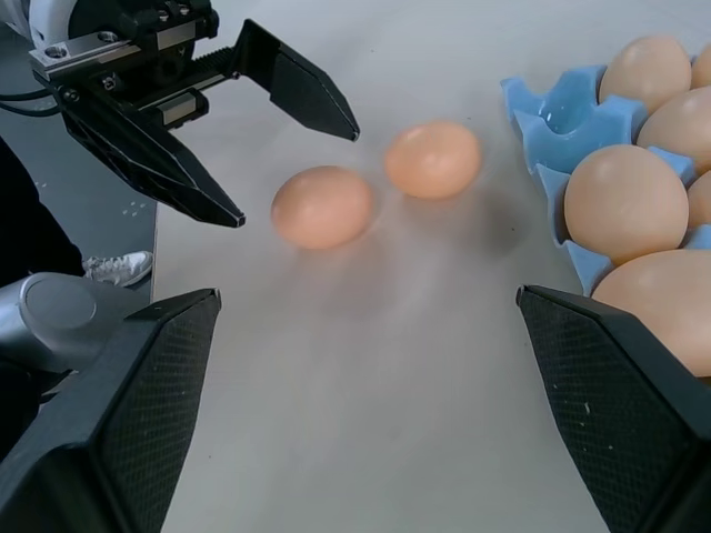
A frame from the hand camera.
> Give the depth of the spot at (646, 257) relative to the camera.
A: 267 millimeters B: 909 millimeters C: 492 millimeters D: 144 millimeters
D
> How far do you reckon the spot at (334, 277) is from the spot at (412, 278)?
A: 38 millimeters B: 11 millimeters C: 6 millimeters D: 20 millimeters
A
> Who's closer to the camera, the spot at (334, 277) or the spot at (552, 191)?
A: the spot at (334, 277) B: the spot at (552, 191)
B
> distance from the spot at (279, 289) to the spot at (672, 340)?
A: 81 millimeters B: 159 millimeters C: 113 millimeters
B
